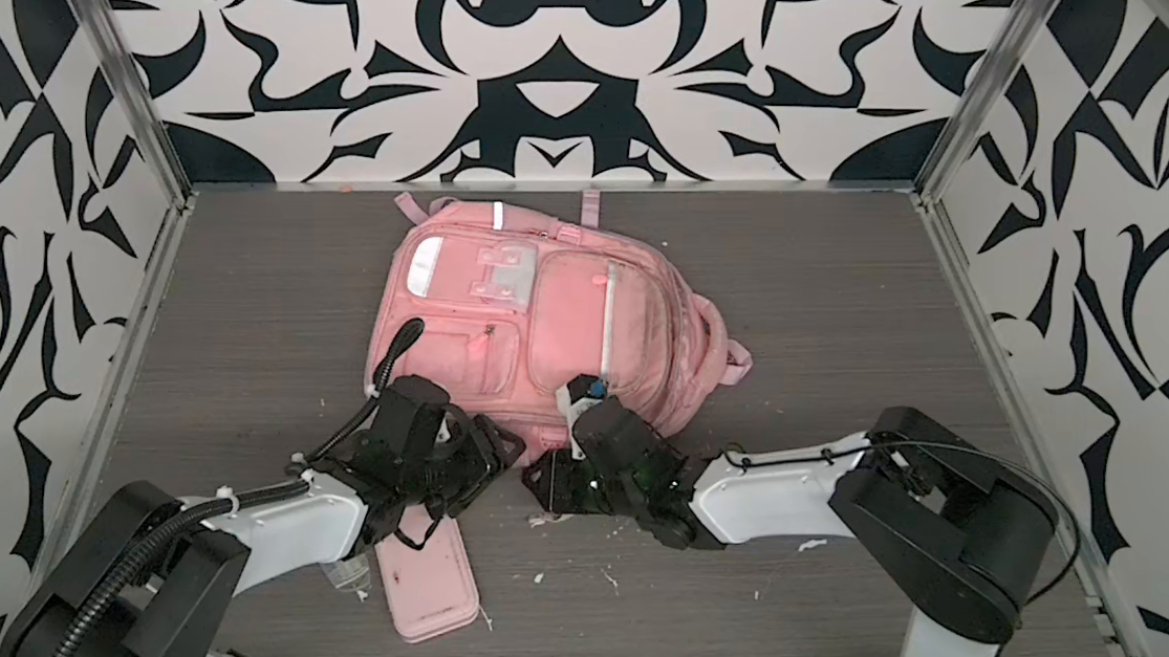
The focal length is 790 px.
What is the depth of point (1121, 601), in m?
0.897
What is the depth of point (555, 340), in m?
0.975
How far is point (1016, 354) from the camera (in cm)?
109.9
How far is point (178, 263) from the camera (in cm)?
119.2
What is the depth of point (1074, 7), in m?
1.010
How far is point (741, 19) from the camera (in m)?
1.072
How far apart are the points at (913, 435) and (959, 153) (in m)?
0.837
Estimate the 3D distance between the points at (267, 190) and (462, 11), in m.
0.446
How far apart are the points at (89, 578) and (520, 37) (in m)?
0.836
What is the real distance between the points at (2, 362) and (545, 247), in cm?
65.7
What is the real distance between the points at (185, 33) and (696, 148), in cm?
76.0
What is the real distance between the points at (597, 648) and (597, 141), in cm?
72.3
